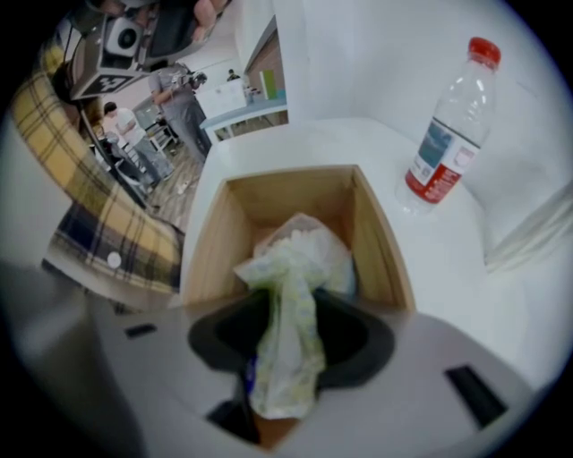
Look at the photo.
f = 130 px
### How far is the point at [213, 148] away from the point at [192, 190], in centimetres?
Somewhere around 188.6 centimetres.

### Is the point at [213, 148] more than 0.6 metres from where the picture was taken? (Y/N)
N

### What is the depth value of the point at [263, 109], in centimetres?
About 90.5 centimetres.

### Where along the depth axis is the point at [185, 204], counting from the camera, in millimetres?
Somewhere near 1598 millimetres.

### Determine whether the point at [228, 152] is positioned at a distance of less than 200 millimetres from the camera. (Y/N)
N

